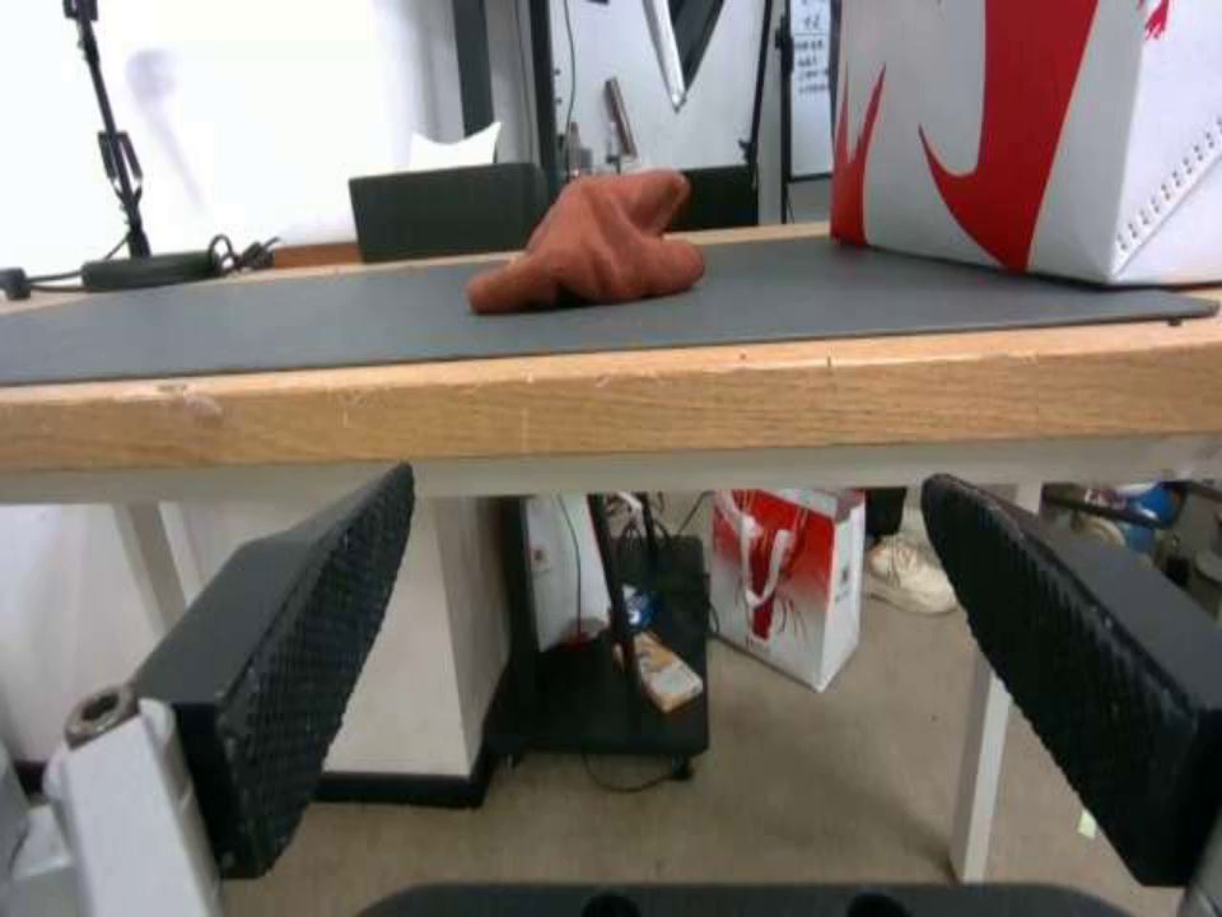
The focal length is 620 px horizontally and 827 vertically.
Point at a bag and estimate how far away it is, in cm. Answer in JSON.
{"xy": [787, 545], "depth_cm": 127.5}
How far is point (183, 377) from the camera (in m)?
0.240
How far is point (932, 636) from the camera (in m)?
1.377
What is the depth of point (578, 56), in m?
2.629
